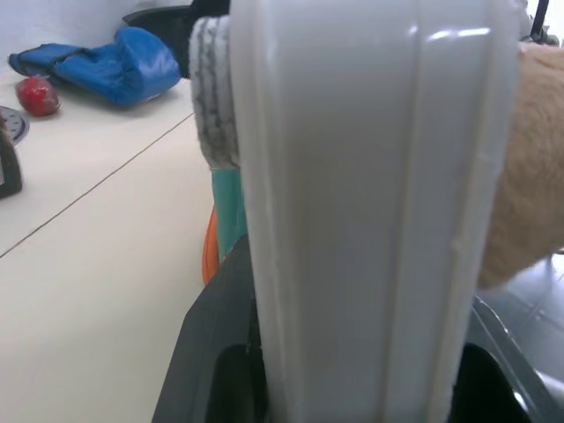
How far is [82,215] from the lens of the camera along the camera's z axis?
0.994 ft

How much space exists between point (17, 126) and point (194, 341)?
0.442 m

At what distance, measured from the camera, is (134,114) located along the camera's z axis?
478 mm

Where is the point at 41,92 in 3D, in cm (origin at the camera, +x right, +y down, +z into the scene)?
(-28.8, -14.6, 41.8)

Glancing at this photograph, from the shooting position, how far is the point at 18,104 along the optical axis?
45.0 cm

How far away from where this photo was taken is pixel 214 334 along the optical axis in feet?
0.199

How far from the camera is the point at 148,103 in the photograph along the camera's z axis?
0.509 m

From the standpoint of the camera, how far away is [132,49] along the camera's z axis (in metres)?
0.450

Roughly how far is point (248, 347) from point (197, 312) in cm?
1.2

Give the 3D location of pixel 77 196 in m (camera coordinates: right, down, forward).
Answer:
(-0.187, -0.015, 0.320)

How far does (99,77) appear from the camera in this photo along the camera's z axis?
0.453 m

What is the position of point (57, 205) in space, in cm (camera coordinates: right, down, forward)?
(-19.7, -0.6, 30.7)

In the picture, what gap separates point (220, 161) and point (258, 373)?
38 millimetres

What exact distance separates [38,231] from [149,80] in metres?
0.261

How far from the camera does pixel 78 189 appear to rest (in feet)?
1.079

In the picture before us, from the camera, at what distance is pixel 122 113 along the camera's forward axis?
475 millimetres

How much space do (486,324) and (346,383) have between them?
1.13 inches
